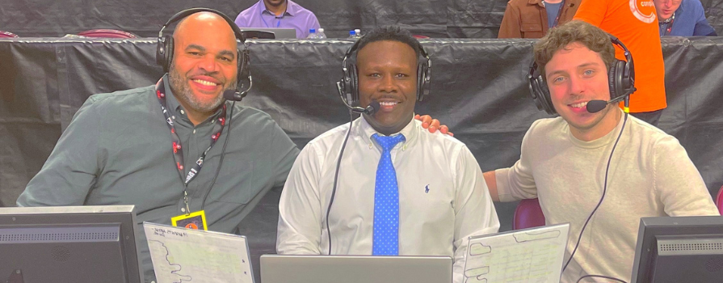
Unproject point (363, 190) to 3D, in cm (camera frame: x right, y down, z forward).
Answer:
(0, 15, 186)

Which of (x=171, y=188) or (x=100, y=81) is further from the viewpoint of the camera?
(x=100, y=81)

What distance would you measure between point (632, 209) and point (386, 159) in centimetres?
76

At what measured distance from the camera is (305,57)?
2.78 metres

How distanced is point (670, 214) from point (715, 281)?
1.88ft

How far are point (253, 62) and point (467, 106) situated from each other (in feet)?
3.31

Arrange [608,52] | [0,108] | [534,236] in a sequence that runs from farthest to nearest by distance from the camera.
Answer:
[0,108]
[608,52]
[534,236]

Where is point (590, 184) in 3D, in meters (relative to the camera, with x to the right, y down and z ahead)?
(0.72, 0.14, 1.91)

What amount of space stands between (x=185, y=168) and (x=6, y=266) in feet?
2.86

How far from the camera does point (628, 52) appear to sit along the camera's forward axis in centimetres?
190

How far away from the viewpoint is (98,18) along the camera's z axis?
5352 mm

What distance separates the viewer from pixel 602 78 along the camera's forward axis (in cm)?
192

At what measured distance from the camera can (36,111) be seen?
2770 millimetres

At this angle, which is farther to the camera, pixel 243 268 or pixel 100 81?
pixel 100 81

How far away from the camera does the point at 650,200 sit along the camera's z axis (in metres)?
1.84

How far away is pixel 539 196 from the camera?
2.04 metres

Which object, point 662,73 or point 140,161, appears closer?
point 140,161

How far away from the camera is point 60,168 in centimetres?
200

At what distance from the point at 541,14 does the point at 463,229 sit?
3216 mm

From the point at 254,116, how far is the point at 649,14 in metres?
1.92

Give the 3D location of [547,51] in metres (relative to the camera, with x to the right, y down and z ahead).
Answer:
(0.60, -0.29, 1.97)

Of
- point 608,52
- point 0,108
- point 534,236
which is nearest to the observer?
point 534,236

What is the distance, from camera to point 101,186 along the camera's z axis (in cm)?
210
